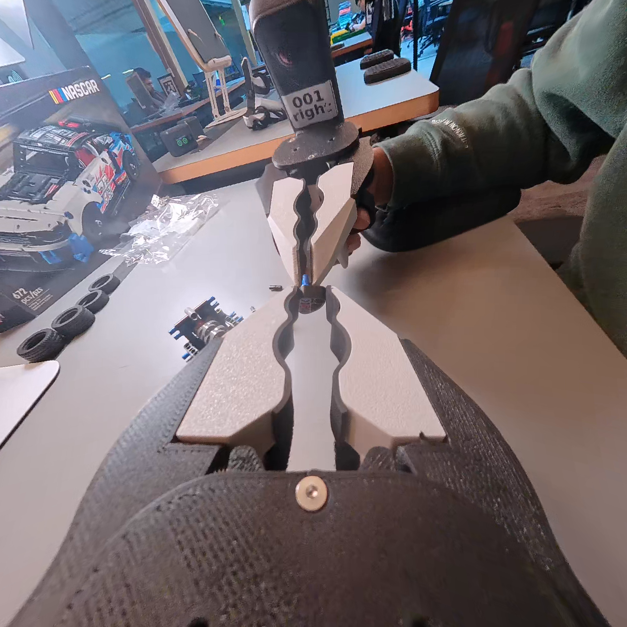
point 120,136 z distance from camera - 52.9 centimetres
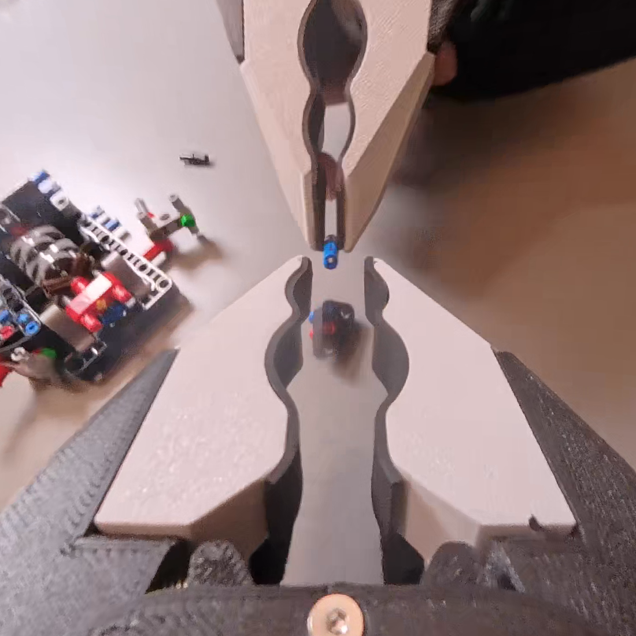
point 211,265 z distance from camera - 22.5 centimetres
